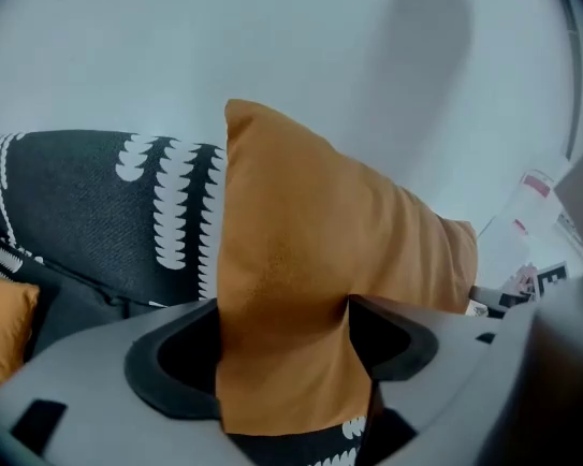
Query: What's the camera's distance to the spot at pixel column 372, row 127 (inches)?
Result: 7.0in
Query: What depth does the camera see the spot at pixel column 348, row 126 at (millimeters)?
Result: 178mm
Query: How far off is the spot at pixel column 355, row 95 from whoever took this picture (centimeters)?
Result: 15.3cm
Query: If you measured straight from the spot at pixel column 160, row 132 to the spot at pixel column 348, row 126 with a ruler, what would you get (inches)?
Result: 10.0in
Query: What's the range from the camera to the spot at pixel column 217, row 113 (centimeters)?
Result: 16.2cm
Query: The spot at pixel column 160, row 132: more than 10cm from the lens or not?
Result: yes
